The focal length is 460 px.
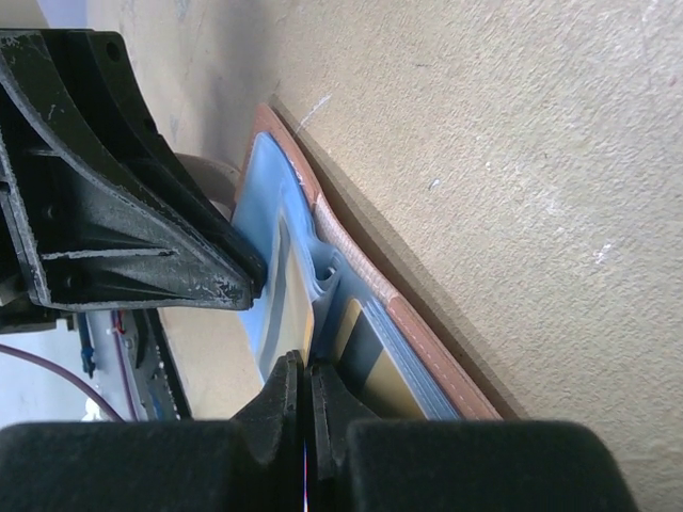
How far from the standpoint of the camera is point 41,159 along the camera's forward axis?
0.522ft

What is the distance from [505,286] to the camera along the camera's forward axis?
10.5cm

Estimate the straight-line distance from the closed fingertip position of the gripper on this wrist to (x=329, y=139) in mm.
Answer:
76

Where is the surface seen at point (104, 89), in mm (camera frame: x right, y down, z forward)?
(-93, -65, 175)

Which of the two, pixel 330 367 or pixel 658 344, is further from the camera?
pixel 330 367

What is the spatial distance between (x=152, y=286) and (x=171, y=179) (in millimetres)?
44

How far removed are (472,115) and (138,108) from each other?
14.4 centimetres

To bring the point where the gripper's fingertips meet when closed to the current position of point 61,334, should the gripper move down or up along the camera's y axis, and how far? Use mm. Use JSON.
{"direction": "down", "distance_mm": 487}

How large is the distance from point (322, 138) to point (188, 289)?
79 mm

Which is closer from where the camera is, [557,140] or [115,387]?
[557,140]

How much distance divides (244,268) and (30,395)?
10.416 ft

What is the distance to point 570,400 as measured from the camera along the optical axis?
96mm

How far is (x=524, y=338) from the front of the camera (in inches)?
4.05

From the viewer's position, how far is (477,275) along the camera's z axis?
4.37 inches

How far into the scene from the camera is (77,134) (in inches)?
6.03

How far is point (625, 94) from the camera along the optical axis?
0.265 ft

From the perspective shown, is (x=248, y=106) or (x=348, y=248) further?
(x=248, y=106)

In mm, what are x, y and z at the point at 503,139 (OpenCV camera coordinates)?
(34, -25, 101)

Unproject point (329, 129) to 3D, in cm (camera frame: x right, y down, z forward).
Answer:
(-0.4, -4.1, 15.2)

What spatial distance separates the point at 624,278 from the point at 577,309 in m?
0.01

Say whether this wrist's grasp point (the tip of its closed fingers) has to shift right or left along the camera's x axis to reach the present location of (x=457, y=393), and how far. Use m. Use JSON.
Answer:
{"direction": "right", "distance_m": 0.039}

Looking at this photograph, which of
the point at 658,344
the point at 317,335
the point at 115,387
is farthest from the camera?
the point at 115,387

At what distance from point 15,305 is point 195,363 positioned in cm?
22.1

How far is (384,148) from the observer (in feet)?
0.43

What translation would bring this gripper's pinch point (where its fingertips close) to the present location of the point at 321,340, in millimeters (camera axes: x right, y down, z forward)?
(5, -10, 5)

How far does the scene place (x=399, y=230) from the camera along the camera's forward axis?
0.429 ft

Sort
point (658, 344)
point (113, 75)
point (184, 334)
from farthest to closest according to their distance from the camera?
point (184, 334) → point (113, 75) → point (658, 344)
